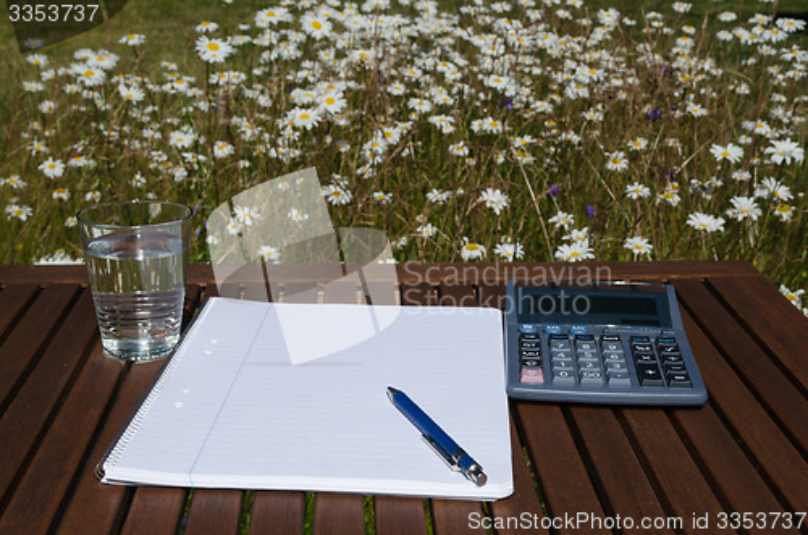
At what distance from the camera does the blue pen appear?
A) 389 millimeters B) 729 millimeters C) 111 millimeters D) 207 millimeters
B

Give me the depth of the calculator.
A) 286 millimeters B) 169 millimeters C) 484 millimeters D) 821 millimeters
D

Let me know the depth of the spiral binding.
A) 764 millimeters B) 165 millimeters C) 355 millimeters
A

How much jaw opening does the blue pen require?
12 millimeters

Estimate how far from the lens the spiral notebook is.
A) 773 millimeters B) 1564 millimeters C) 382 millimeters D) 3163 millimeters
A

